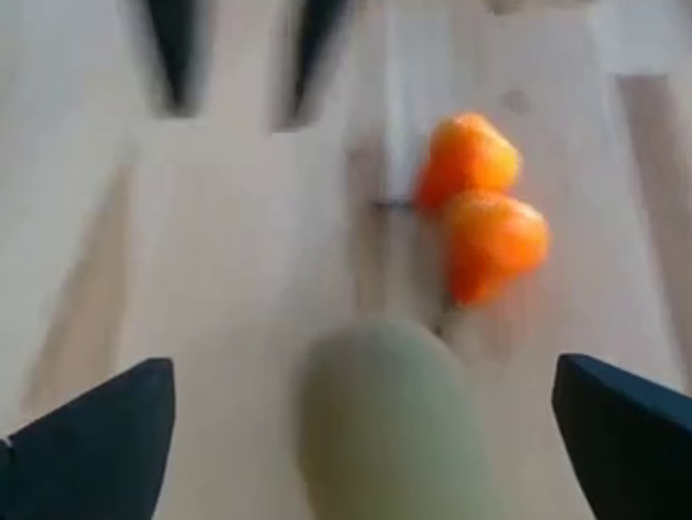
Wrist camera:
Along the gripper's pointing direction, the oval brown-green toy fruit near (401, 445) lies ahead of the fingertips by 67 millimeters.
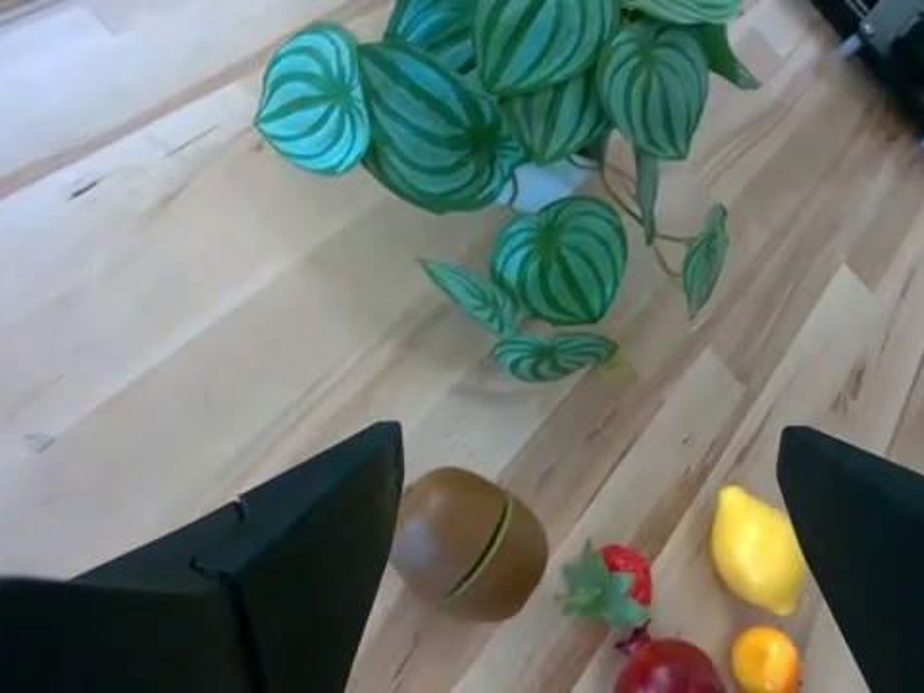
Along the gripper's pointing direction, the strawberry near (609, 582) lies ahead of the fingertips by 122 millimeters.
